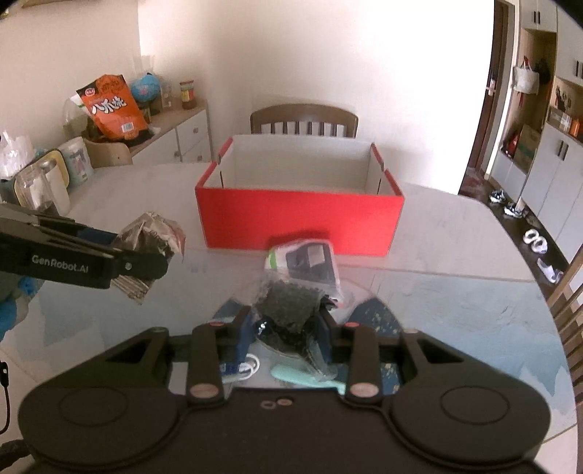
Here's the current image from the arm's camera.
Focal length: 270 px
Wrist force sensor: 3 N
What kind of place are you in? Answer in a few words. An indoor room with cabinets
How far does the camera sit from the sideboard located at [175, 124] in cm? 90.1 cm
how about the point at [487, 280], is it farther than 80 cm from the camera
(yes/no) no
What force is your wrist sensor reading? My wrist force sensor reads 3 N.
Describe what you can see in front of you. A red box with a white interior sits towards the far end of a pale grey table, with a crumpled dark item and several smaller things on the table nearer to you. A chair back shows behind the box, and there are cabinets on both sides of the room. Dark gripper parts fill the bottom of the view, and another robotic arm reaches in from the left holding a crumpled packet.
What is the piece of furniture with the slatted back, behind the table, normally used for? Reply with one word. Sitting
